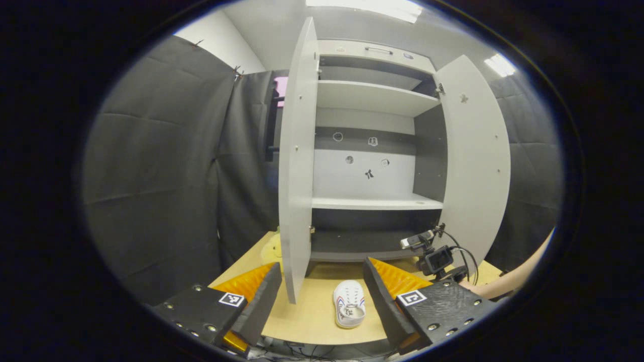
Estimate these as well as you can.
**The surface at (417, 80) from the surface at (238, 264), distance in millimeters? No need to be exact. Reply in plain English.**
Measured in 3D, the distance from the surface at (417, 80) to the surface at (238, 264) is 1218 millimeters.

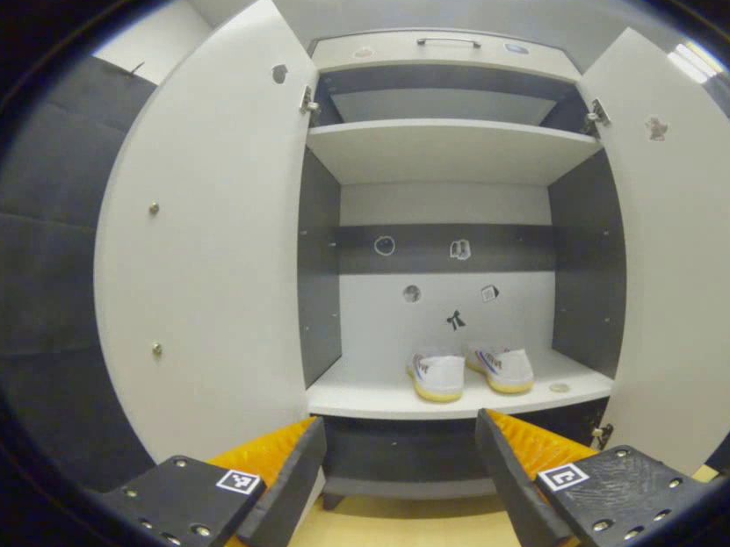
**The surface at (359, 196) from the shoe cabinet at (451, 148), distance in millimeters? No need to be exact. Reply in plain English.**
Measured in 3D, the distance from the surface at (359, 196) to the shoe cabinet at (451, 148) is 285 millimeters.

